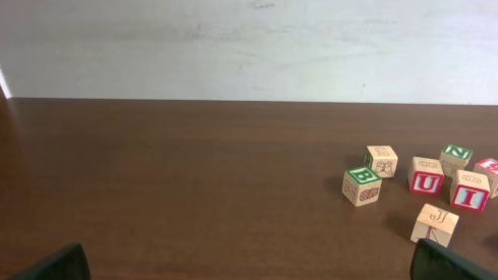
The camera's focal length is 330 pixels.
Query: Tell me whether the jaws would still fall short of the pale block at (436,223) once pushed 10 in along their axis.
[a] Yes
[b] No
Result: [b]
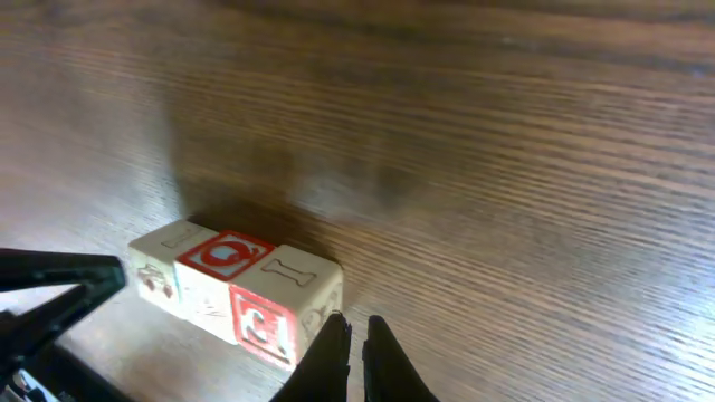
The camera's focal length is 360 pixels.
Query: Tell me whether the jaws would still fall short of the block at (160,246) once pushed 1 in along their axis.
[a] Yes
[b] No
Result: [a]
